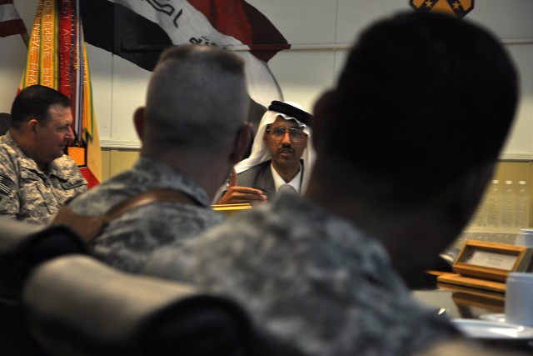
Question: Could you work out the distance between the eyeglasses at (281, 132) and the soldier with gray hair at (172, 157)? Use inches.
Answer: roughly 79.0 inches

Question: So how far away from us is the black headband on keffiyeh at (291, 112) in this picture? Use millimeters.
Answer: roughly 3972 millimeters

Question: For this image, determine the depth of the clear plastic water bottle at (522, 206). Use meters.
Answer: roughly 4.858 meters

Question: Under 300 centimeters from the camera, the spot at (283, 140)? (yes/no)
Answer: no

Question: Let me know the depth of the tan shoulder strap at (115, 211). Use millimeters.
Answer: roughly 1764 millimeters

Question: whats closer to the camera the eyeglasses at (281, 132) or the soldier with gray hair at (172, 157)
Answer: the soldier with gray hair

